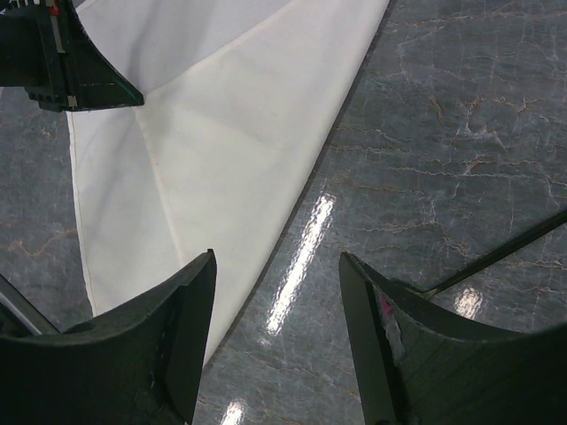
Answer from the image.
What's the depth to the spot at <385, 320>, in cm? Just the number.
8.7
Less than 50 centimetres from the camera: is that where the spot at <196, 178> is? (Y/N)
Y
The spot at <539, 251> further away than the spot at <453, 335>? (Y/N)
Y
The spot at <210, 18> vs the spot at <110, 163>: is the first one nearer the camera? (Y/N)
Y
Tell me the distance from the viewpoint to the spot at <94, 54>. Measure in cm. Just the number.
33.3
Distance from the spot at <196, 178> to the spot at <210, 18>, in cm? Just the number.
17.1
